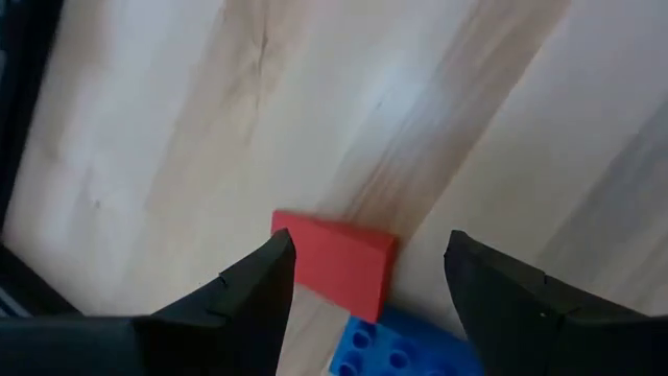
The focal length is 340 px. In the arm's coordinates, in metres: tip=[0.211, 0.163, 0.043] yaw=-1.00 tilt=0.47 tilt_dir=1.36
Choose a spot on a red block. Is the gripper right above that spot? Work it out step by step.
Red block: pixel (347, 252)
Where the gripper would land: (385, 237)
Offset right in the picture ≈ -0.014 m
Offset up in the picture ≈ -0.007 m
Picture right, in the arm's axes = (cos(yaw), sin(yaw)) = (cos(-1.00), sin(-1.00)) = (0.540, -0.841)
Picture up, in the arm's axes = (-sin(yaw), cos(yaw)) = (0.841, 0.540)
Move = offset right × picture right + offset up × picture up = -0.014 × (0.540, -0.841) + (-0.007) × (0.841, 0.540) = (-0.013, 0.008) m
Target = tip + move = (0.211, 0.163) + (-0.013, 0.008) = (0.198, 0.171) m
Length of the move = √((-0.013)² + 0.008²) = 0.015 m
Lined up (within 0.02 m)? 0.015 < 0.02, so yes
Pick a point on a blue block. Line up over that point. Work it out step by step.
Blue block: pixel (400, 346)
Where the gripper would land: (385, 237)
Offset right in the picture ≈ 0.007 m
Offset up in the picture ≈ -0.041 m
Picture right, in the arm's axes = (cos(yaw), sin(yaw)) = (cos(-1.00), sin(-1.00)) = (0.540, -0.841)
Picture up, in the arm's axes = (-sin(yaw), cos(yaw)) = (0.841, 0.540)
Move = offset right × picture right + offset up × picture up = 0.007 × (0.540, -0.841) + (-0.041) × (0.841, 0.540) = (-0.031, -0.028) m
Target = tip + move = (0.211, 0.163) + (-0.031, -0.028) = (0.180, 0.135) m
Length of the move = √((-0.031)² + (-0.028)²) = 0.042 m
Lined up before moving (within 0.02 m)? 0.042 ≥ 0.02, so no
